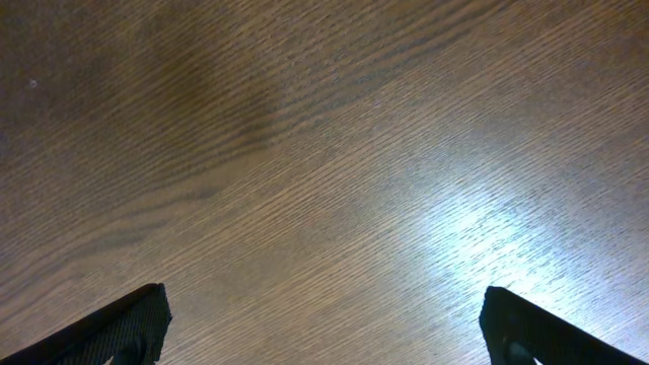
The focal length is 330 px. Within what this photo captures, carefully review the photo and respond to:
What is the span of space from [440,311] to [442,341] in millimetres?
22

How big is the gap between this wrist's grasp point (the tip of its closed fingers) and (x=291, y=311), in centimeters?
12.4

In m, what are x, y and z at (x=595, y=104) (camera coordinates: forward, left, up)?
(0.189, -0.159, 0.044)

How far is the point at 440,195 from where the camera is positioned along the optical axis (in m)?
0.20

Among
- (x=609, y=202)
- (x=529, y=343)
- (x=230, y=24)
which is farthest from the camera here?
(x=609, y=202)

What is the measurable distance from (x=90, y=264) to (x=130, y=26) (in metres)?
0.14

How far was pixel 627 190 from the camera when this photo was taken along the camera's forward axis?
20.1 cm

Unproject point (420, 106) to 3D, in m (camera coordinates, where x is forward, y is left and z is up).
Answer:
(0.185, -0.056, 0.042)

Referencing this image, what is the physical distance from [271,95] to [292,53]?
25 millimetres

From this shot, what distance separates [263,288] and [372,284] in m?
0.07

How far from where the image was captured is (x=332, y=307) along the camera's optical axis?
208mm

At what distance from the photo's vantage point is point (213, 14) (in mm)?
171

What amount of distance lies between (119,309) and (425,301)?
18.3 cm

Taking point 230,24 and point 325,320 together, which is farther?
point 325,320

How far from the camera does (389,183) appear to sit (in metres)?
0.19

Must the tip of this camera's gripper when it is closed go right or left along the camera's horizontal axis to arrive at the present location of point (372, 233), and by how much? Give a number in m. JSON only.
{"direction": "right", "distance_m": 0.031}

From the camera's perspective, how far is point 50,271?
0.638 feet

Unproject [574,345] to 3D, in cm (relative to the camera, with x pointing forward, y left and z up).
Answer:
(6.2, -4.8, -3.1)

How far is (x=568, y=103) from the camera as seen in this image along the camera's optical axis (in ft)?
0.62

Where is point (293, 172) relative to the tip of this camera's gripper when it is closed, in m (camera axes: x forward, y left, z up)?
(0.095, 0.016, 0.040)

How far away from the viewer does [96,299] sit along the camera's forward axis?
20.0 centimetres

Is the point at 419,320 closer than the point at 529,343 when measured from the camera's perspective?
No

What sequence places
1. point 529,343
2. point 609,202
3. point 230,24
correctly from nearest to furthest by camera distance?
point 529,343, point 230,24, point 609,202

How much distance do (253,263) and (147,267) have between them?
0.208 feet

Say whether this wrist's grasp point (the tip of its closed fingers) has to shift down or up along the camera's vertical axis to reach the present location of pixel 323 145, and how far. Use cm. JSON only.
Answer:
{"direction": "up", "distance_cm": 5.5}

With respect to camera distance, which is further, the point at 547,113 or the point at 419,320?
the point at 419,320

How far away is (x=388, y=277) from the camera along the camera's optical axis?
205 mm
